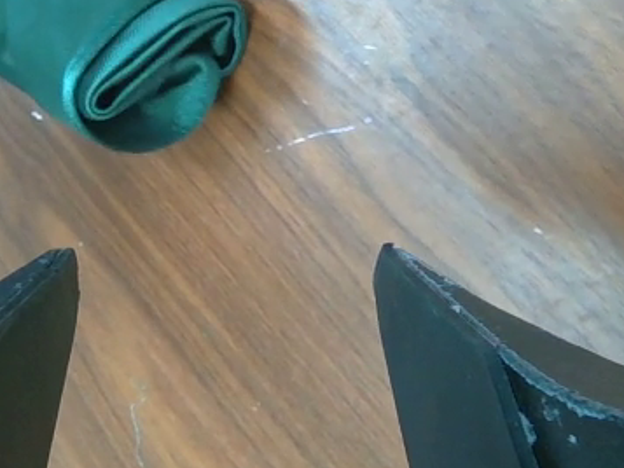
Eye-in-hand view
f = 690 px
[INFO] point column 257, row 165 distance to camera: 10.1 inches
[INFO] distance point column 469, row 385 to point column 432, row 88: 5.3 inches
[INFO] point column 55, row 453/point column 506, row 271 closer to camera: point column 506, row 271
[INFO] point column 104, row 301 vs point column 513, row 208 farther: point column 104, row 301
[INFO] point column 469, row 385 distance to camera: 3.8 inches
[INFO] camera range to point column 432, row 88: 8.4 inches
